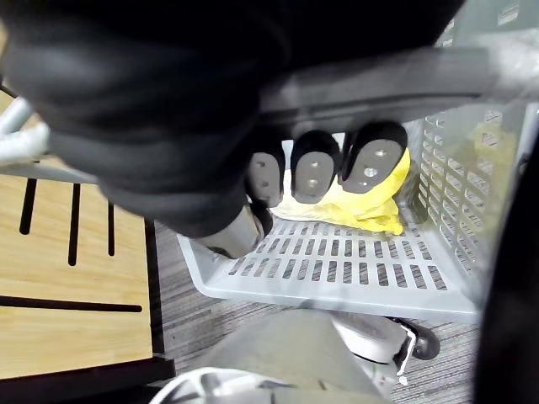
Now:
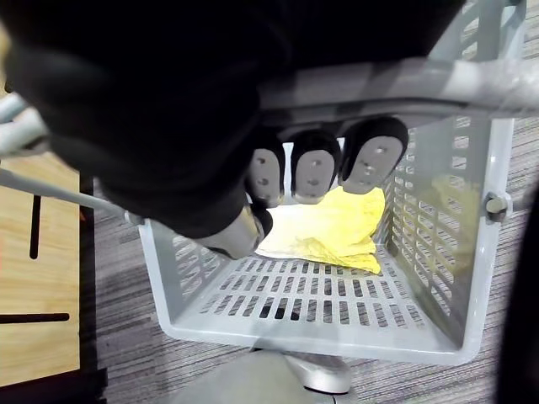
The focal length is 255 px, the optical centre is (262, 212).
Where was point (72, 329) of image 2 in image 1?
[145, 320]
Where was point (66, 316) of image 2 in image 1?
[140, 307]
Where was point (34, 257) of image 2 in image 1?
[112, 254]
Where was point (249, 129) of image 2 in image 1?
on the gripper
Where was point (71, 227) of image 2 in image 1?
[138, 230]
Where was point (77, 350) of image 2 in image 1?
[149, 340]
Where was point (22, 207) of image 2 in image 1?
[101, 212]
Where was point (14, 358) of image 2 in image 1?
[100, 343]
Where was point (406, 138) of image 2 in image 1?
on the gripper
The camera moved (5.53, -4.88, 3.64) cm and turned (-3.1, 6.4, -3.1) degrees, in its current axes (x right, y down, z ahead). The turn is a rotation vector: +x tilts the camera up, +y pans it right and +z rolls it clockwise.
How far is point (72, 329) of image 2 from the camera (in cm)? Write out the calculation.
In image 1: (145, 320)
Lens distortion: small
With the camera's turn undone = (145, 320) rotated by (3.1, -6.4, 3.1) degrees = (106, 303)
Disparity in x = 106 - 72 = 34 px
Pixels from centre = 106 - 262 = -156 px
Depth = (focal length × move right - pixels from centre × move ahead) / disparity = (255 × 5.53 - (-156) × 3.64) / 34 = (1410.15 - (-567.84)) / 34 = 1977.99 / 34 = 58.2 cm
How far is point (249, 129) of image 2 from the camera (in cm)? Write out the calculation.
In image 1: it moves with the camera, so can't triangulate
Depth by eye ≈ 6.4 cm
